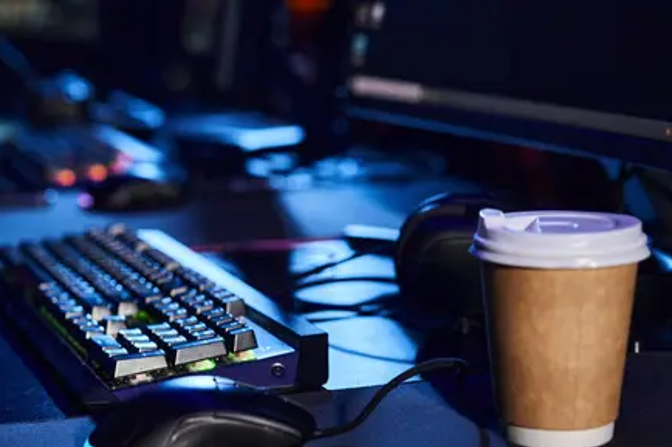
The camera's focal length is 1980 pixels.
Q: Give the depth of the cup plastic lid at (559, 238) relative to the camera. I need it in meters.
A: 0.980 m
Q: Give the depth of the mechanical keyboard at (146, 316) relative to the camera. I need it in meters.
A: 1.240 m
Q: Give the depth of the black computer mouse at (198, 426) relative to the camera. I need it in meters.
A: 1.002 m
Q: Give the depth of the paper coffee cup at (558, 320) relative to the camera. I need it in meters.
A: 0.996 m
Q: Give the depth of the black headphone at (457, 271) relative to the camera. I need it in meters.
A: 1.225 m
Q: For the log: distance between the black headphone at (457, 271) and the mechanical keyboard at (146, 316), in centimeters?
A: 19.6 cm
